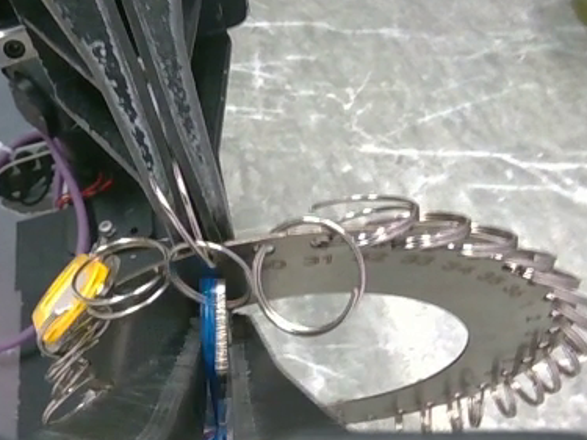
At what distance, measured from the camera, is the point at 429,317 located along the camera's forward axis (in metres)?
0.41

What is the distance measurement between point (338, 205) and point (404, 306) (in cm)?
9.4

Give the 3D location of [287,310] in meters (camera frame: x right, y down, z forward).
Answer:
(-0.005, 0.063, 0.427)

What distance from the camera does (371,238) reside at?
5.13 inches

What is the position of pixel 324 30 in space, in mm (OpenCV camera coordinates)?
(27, -173, 577)

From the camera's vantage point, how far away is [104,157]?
48.1 cm

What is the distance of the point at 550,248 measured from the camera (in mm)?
433

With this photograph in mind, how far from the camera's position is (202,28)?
0.572 ft

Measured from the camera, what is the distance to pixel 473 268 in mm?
140

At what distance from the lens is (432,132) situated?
1.637 feet

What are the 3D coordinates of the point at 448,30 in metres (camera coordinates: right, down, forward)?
(0.134, -0.165, 0.558)

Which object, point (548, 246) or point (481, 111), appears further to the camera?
point (481, 111)

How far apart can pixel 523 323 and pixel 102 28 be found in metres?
0.12

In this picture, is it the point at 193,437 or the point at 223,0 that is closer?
the point at 193,437

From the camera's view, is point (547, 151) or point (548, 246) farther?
point (547, 151)

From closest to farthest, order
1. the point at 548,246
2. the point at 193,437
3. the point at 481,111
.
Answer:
the point at 193,437, the point at 548,246, the point at 481,111

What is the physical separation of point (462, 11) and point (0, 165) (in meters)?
0.43

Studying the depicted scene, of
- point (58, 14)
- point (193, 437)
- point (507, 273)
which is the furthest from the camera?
point (507, 273)

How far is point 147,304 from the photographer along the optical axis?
131mm

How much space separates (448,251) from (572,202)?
13.98 inches

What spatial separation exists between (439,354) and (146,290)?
1.000ft

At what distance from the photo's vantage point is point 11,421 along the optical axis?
1.301ft

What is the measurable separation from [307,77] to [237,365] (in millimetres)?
465
